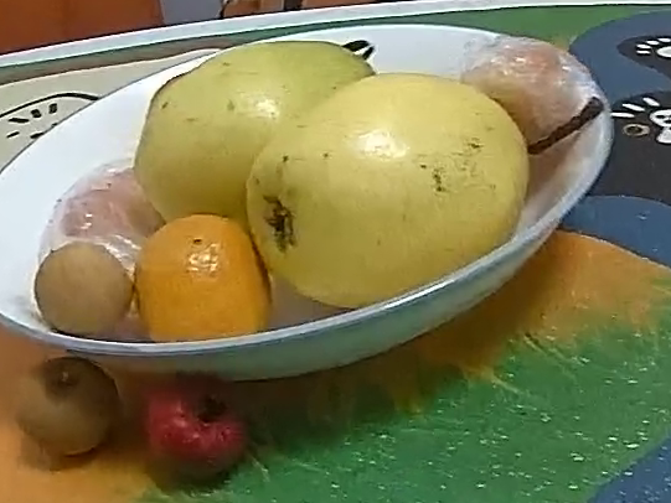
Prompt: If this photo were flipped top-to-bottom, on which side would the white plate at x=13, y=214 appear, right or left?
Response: left

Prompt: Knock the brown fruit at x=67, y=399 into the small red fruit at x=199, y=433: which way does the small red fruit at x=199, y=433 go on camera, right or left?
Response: right

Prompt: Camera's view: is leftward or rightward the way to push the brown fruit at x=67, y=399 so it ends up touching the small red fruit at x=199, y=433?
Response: rightward

